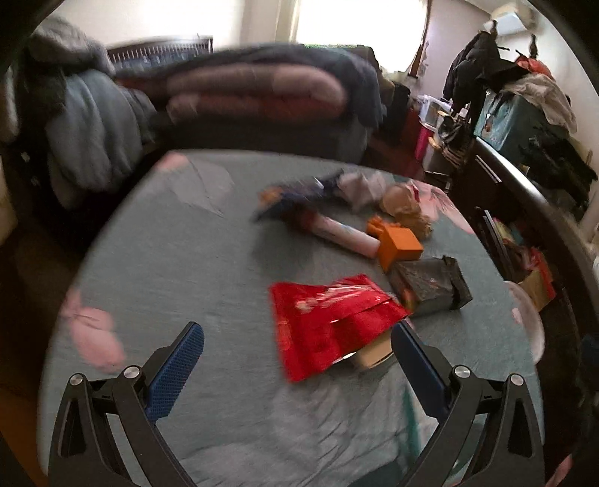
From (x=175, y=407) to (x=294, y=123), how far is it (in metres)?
0.578

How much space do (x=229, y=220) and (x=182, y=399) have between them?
0.191 metres

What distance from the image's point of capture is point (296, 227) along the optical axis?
25.7cm

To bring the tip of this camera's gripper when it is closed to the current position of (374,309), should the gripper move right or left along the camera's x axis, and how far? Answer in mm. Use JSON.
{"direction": "right", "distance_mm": 59}

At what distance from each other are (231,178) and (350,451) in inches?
13.70

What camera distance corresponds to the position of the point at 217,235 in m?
0.234

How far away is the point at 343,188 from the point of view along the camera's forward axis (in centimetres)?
27.5

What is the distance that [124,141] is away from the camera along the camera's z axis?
0.428 metres

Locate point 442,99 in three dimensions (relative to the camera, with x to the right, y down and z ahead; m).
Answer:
(1.546, -1.670, 1.606)

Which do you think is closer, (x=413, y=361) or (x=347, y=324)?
(x=413, y=361)

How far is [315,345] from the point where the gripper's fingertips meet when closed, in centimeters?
3.5

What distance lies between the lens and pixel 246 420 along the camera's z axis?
0.124 m

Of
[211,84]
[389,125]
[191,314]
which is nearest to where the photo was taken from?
[191,314]

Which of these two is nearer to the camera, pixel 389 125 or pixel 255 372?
pixel 255 372

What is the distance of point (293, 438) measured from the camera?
119 mm

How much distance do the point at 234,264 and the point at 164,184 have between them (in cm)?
20.0

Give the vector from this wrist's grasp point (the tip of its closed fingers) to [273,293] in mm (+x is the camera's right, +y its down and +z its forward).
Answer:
(-19, -4, 66)

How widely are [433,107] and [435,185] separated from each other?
34.78 inches

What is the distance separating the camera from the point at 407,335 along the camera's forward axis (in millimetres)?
91

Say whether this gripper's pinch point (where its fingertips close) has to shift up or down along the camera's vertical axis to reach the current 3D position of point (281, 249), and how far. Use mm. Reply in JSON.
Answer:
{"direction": "up", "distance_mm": 43}

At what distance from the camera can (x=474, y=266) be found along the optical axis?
0.259 metres

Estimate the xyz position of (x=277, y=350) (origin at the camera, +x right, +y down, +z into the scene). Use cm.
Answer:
(-1.3, 7.0, 16.2)

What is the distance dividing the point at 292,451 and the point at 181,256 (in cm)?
19.7

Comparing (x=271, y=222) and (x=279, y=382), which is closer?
(x=279, y=382)

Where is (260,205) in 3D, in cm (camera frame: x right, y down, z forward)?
(-4.4, -6.5, 27.8)

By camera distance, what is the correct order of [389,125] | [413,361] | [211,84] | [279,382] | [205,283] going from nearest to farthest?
[413,361] → [279,382] → [205,283] → [211,84] → [389,125]

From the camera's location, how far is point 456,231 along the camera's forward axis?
0.312 m
